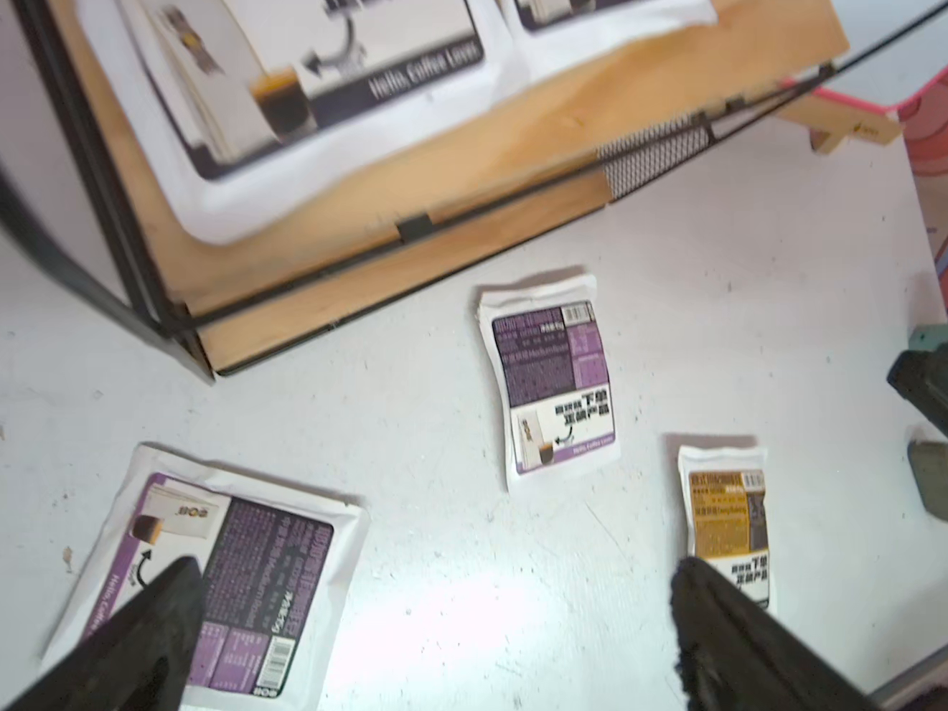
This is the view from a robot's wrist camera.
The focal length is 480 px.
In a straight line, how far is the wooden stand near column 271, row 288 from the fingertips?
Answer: approx. 7.2 centimeters
